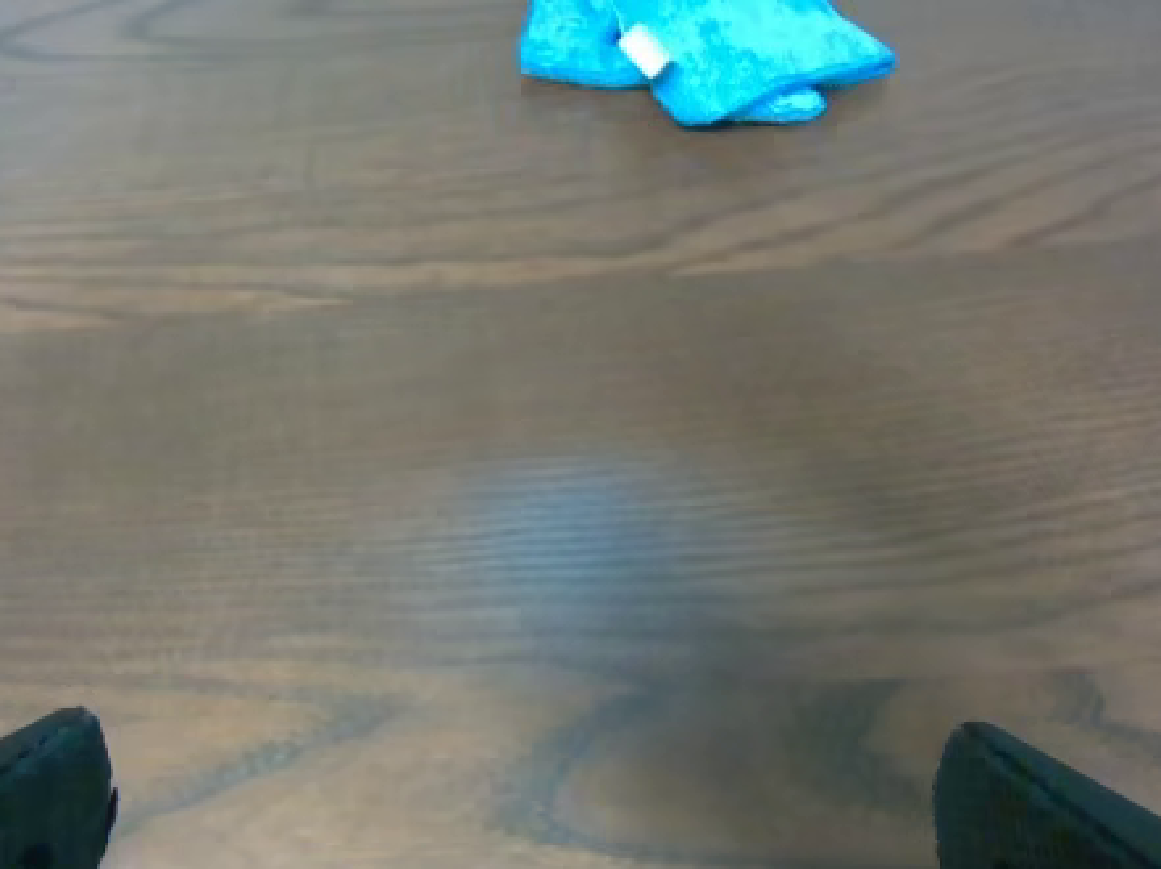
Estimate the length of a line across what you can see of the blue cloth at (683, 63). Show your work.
Physical size ≈ 18.3 cm
Edge pixels: (519, 63), (893, 63)
Size in pixels = 893 − 519 = 374 px
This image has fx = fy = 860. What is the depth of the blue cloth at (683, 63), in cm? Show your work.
Depth = focal length × physical size / size in pixels = 860 × 18.3 / 374 = 42.1 cm
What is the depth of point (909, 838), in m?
0.245
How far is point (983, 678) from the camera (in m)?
0.267
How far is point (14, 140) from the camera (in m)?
0.463
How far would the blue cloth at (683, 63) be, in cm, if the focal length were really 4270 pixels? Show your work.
Depth = focal length × physical size / size in pixels = 4270 × 18.3 / 374 = 208.9 cm
